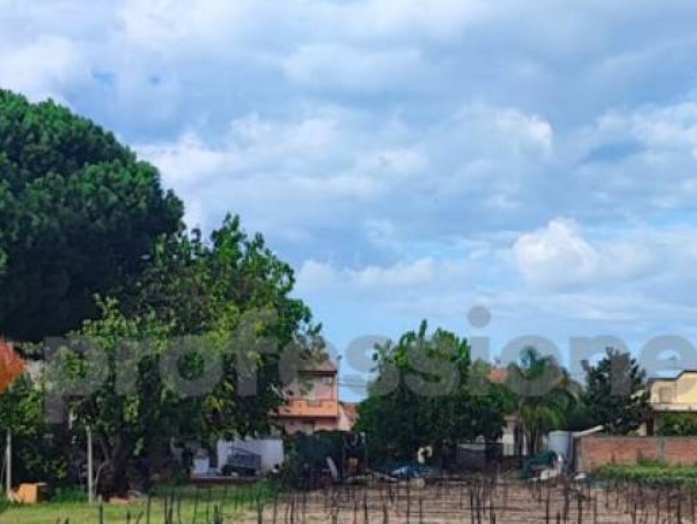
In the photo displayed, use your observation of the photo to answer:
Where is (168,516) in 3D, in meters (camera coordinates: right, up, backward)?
(-2.33, -3.30, -16.47)

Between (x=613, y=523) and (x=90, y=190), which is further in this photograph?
(x=90, y=190)

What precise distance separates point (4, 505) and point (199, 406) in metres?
4.67

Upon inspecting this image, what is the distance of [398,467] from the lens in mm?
38788

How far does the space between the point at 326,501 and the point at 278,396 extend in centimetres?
401

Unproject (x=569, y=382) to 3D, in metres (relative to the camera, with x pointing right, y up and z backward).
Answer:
(8.16, -4.45, -46.78)

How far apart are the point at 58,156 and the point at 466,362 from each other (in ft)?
49.0

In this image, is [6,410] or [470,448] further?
[470,448]

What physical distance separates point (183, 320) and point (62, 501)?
6063 mm

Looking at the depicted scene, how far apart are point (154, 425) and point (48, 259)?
19.0 feet

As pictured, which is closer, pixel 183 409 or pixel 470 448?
pixel 183 409

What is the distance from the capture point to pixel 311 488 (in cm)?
3132

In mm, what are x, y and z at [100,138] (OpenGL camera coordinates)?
(-6112, 3016, -32253)

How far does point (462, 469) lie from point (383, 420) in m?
5.25

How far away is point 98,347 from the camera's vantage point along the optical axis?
81.5 feet

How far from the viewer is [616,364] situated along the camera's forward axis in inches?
1818

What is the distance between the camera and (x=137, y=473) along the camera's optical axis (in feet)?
96.9

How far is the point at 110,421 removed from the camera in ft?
81.0

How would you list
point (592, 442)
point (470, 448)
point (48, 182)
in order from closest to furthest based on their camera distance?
point (48, 182)
point (592, 442)
point (470, 448)

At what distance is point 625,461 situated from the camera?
37.7 meters

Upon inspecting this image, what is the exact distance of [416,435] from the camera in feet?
128

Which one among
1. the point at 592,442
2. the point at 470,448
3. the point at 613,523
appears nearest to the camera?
the point at 613,523

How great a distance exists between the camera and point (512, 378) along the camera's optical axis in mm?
45466
